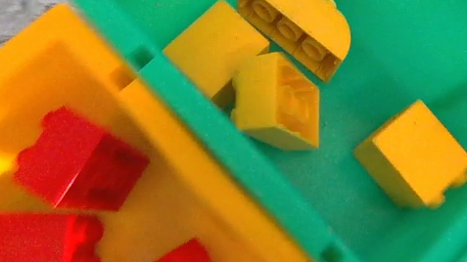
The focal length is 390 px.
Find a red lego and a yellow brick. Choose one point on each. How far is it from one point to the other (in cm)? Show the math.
Red lego: at (77, 167), depth ≈ 13.3 cm
Yellow brick: at (412, 157), depth ≈ 17.4 cm
Gap across the image ≈ 13.2 cm
Depth gap = 17.4 - 13.3 = 4.1 cm
Distance = sqrt(gap across the image^2 + depth gap^2) = sqrt(13.2^2 + 4.1^2) = 13.8 cm
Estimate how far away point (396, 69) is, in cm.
20.7
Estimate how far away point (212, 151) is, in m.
0.124
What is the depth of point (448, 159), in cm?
17.5
